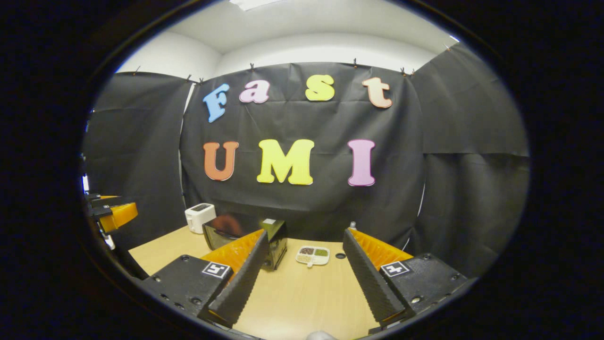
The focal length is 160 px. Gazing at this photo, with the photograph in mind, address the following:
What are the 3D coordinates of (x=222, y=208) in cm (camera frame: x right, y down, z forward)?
(-56.9, 28.2, 93.3)

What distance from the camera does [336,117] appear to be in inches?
33.48

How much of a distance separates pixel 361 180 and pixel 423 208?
1.544ft

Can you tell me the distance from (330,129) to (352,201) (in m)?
0.493

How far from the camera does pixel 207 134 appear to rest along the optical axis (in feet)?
3.111

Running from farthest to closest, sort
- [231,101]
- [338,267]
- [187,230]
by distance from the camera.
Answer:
[231,101], [187,230], [338,267]

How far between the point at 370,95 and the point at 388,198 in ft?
2.502

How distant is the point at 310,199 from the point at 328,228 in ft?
0.760

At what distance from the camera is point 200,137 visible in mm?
955

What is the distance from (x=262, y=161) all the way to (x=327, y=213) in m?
0.523

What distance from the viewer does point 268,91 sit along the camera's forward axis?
91.9cm

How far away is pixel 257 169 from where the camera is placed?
0.906 m

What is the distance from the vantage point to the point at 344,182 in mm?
824

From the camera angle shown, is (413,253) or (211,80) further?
(211,80)

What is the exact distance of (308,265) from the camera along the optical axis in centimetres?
56.3

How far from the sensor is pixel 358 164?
0.809 m

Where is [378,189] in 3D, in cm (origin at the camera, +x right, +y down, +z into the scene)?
(43.5, 10.8, 79.6)

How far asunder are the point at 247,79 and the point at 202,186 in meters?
1.008

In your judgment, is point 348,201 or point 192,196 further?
point 192,196

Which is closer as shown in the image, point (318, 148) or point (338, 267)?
point (338, 267)

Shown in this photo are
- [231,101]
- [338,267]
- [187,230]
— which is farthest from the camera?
[231,101]

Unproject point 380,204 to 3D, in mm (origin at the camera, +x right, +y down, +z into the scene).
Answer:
(453, 207, 793)

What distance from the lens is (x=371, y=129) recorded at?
0.806m
